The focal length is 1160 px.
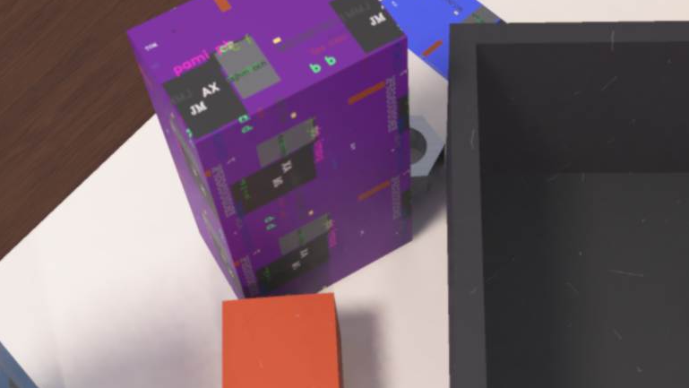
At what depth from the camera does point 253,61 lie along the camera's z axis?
18.21 inches

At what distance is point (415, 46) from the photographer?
682 mm

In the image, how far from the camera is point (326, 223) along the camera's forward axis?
0.55 m

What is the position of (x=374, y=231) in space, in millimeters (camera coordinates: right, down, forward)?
(15, 19, 586)

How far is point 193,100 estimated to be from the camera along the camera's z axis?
1.492 ft

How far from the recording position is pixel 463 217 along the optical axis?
0.49 m

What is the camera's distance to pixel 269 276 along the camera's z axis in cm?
56.4

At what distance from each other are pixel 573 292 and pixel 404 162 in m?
0.12

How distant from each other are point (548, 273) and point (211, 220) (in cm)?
18.2

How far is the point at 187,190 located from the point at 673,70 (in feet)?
0.79

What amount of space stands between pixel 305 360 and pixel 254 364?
0.078 feet

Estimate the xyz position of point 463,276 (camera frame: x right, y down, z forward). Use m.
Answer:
(0.049, 0.034, 0.475)

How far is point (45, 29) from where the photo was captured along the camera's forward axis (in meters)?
1.59

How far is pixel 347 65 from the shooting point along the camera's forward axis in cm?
45.9

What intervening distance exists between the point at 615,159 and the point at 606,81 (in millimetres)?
72

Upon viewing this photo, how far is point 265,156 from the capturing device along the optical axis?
479 millimetres

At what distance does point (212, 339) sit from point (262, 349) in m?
0.07

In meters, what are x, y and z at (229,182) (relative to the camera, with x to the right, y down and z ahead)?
(-0.047, -0.005, 0.480)
